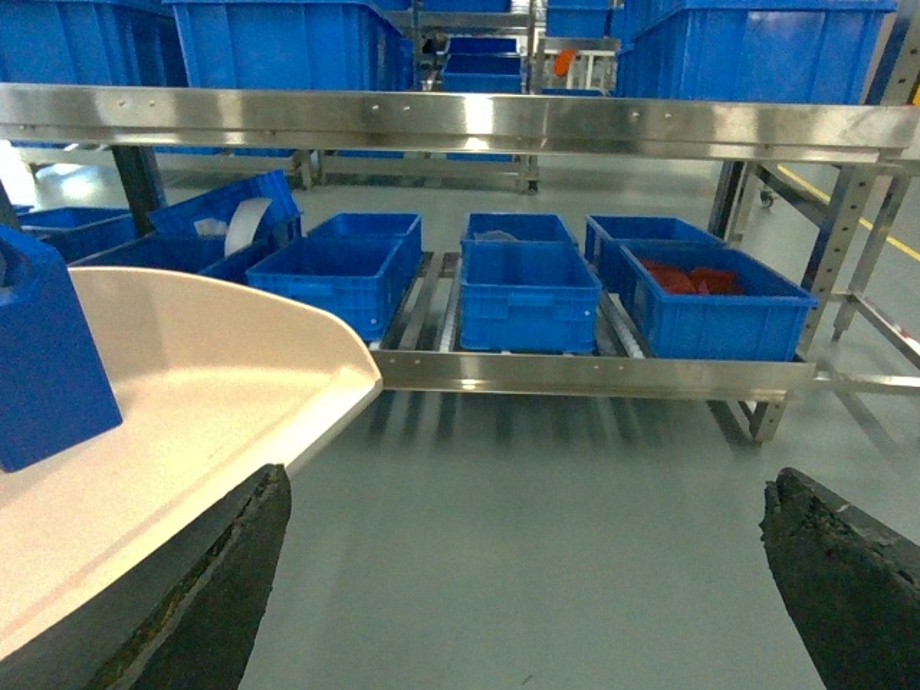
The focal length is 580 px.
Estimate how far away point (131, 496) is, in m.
0.22
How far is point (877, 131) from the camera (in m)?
1.05
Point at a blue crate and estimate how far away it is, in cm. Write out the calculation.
Position in the image: (548, 308)
Edge pixels: (461, 295), (598, 298)
Apparent size = √((598 − 461)² + (298 − 295)²) = 137 px
Real size ≈ 30.5 cm
Depth = focal length × real size ÷ apparent size = 580 × 30.5 ÷ 137 = 129.1 cm
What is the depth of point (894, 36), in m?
1.06
